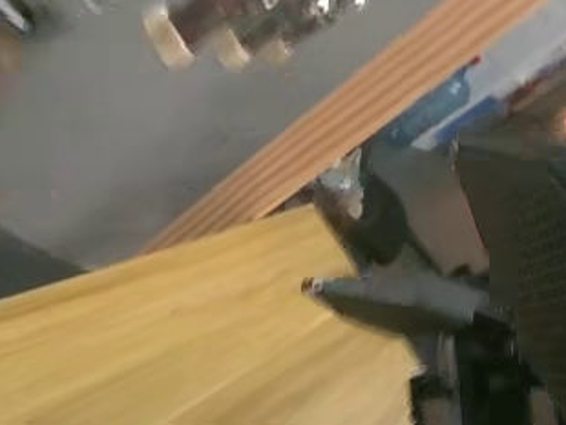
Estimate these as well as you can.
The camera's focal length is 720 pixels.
the spot at pixel (519, 177) further from lens than the spot at pixel (457, 17)
Format: JSON
Answer:
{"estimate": false}
Tell me the distance from the camera to the spot at pixel (210, 316). [inches] Format: JSON
Answer:
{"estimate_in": 22.5}
please estimate depth for the spot at pixel (232, 347)
[inches] Format: JSON
Answer:
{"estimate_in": 22.5}
Which has the lower depth value, the spot at pixel (417, 79) or the spot at pixel (534, 265)? Format: JSON
Answer:
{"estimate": "spot at pixel (534, 265)"}
How far away does the spot at pixel (470, 351) sit from the point where this was shot, in inches? Format: JSON
Answer:
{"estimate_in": 8.5}
Between the spot at pixel (457, 17) and the spot at pixel (417, 79), how far is it, in inches? Format: JSON
Answer:
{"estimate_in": 2.5}
Please give distance of the spot at pixel (519, 177) from the spot at pixel (534, 265). [inches] Format: JSON
Answer:
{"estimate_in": 0.4}
